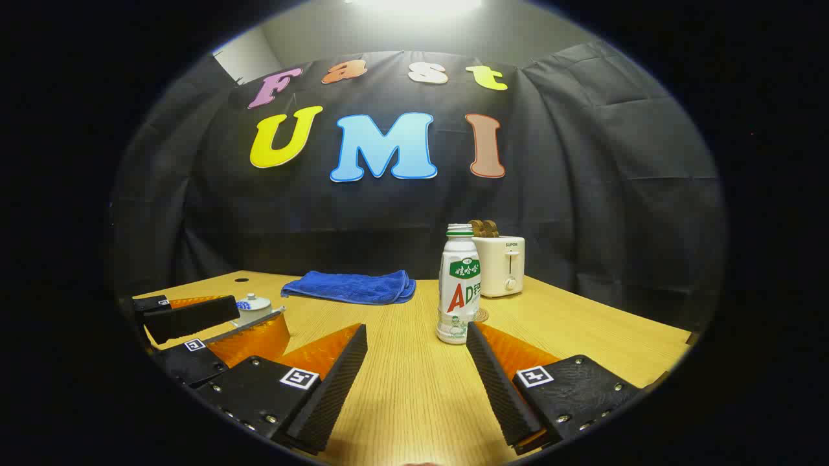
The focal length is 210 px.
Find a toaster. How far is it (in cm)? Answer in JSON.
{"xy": [499, 250], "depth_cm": 45.9}
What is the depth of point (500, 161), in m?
0.699
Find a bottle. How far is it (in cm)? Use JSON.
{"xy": [458, 280], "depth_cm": 27.0}
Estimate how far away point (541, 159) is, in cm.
68.1
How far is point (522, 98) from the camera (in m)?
0.681
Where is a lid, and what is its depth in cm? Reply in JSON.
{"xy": [254, 303], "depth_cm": 23.9}
